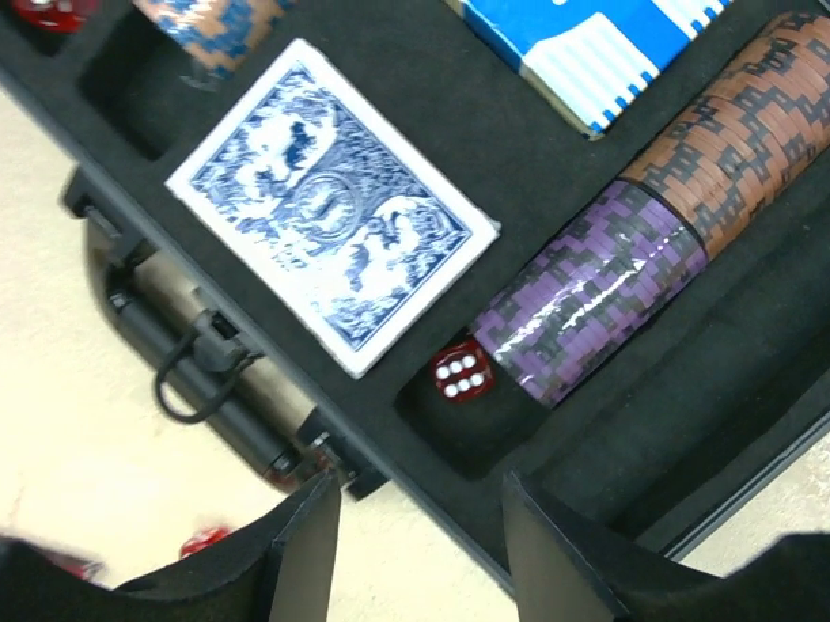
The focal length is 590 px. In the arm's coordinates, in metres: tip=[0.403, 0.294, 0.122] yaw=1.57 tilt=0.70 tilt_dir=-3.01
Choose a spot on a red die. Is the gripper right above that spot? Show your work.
Red die: pixel (461, 370)
Where the gripper would land: (442, 423)
Offset right in the image ≈ 0.007 m
Offset up in the image ≈ 0.020 m
Image right, in the arm's axes = (cos(yaw), sin(yaw)) = (cos(1.57), sin(1.57)) = (0.001, 1.000)
Image up, in the arm's axes = (-sin(yaw), cos(yaw)) = (-1.000, 0.001)
Move = offset right · image right + offset up · image up = 0.007 · (0.001, 1.000) + 0.020 · (-1.000, 0.001) = (-0.020, 0.007) m
New position = tip + move = (0.403, 0.294) + (-0.020, 0.007) = (0.383, 0.301) m
Length of the move = √((-0.020)² + 0.007²) = 0.021 m
Lined up (within 0.02 m)? 0.021 ≥ 0.02, so no
